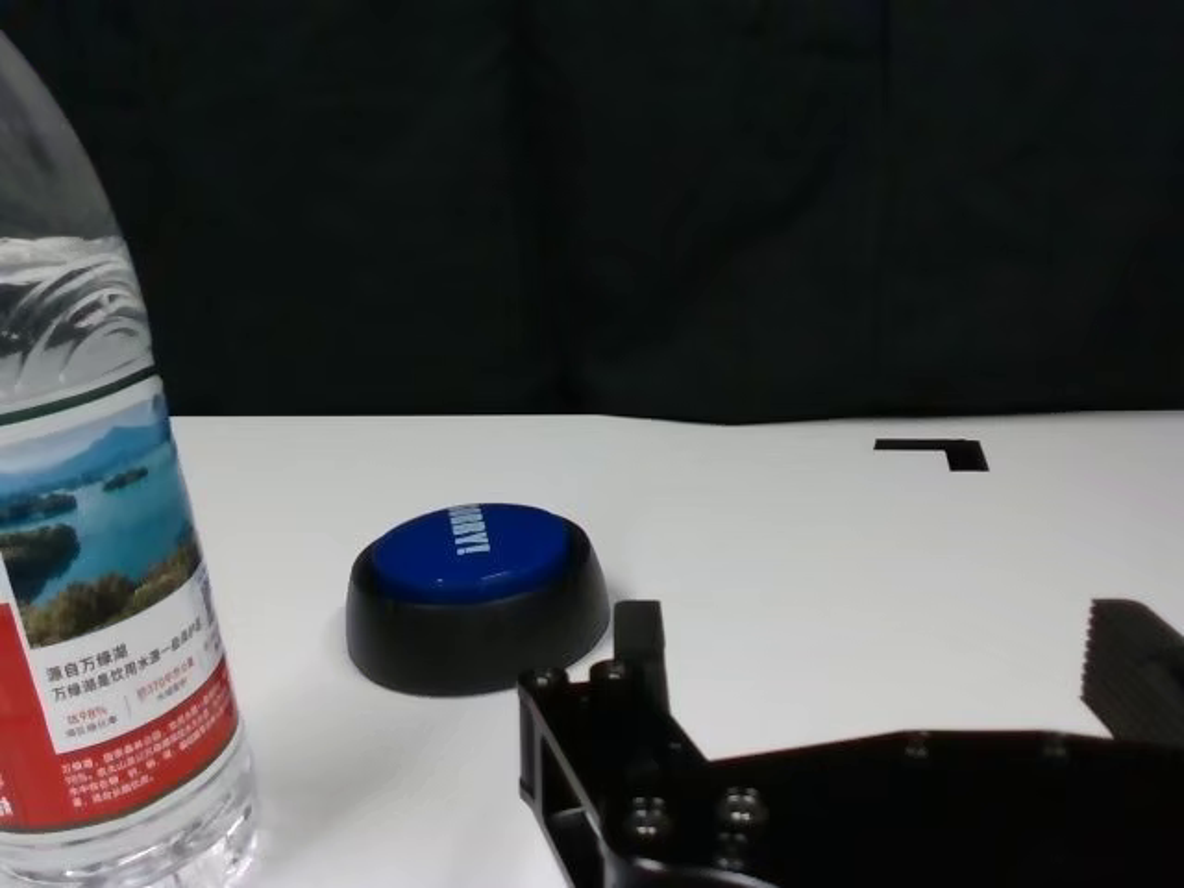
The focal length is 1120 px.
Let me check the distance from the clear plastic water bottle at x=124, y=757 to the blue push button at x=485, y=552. 5.3 inches.
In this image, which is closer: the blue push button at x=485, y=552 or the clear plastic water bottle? The clear plastic water bottle.
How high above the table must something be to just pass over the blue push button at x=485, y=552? 1.6 inches.
